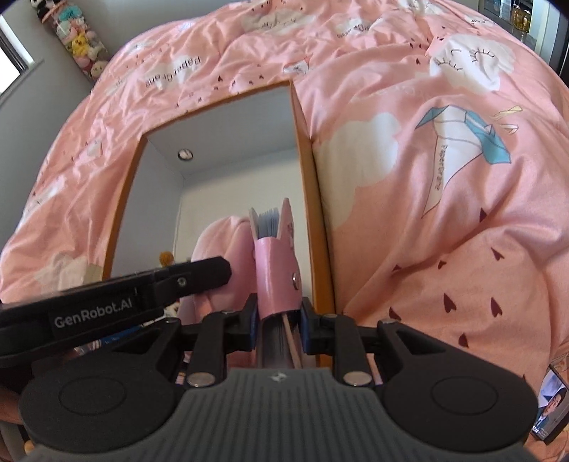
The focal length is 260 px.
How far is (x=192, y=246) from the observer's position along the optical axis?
356 mm

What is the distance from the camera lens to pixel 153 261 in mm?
316

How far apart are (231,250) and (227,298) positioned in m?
0.034

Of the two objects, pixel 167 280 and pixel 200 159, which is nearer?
pixel 167 280

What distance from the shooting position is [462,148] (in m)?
0.189

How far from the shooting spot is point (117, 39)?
141.1 centimetres

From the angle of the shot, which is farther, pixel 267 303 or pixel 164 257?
pixel 164 257

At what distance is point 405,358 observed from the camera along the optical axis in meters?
0.061

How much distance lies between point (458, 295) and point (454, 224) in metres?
0.059

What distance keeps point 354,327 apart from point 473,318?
0.453 ft

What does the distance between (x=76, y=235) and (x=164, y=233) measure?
0.705 feet

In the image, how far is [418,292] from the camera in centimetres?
19.3

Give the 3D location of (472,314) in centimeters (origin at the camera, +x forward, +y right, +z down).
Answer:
(15.5, 14.5, 5.6)

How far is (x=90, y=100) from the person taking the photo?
675 mm

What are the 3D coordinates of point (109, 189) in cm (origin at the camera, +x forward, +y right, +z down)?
(41.8, -31.2, -9.2)

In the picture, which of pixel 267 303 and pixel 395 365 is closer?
pixel 395 365

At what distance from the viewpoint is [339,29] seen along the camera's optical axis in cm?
52.8
